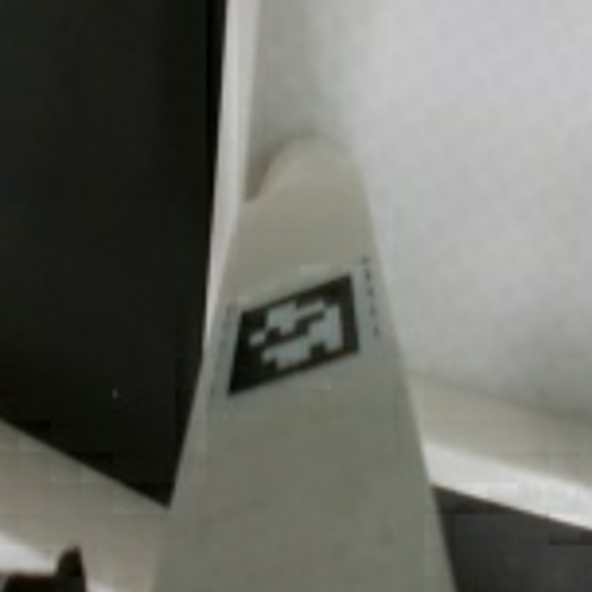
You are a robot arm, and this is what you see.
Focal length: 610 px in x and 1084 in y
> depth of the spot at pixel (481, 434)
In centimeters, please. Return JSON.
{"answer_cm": 17.2}
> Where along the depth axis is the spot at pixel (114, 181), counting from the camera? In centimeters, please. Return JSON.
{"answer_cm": 17.8}
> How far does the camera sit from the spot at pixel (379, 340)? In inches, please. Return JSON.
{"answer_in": 3.6}
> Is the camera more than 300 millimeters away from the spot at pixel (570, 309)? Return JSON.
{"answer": false}
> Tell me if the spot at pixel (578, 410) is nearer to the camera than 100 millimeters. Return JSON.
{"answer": false}
